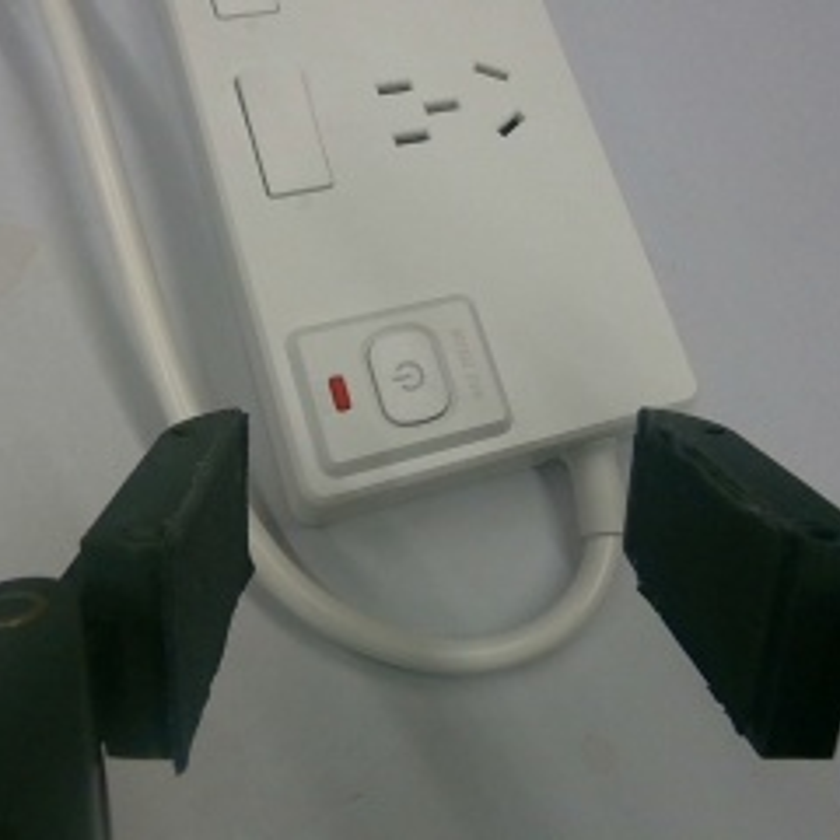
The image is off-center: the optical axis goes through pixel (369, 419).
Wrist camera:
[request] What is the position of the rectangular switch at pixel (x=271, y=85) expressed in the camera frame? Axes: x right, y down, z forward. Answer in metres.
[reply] (-0.021, -0.070, 0.159)
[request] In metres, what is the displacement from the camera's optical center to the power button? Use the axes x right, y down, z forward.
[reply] (0.007, -0.011, 0.146)
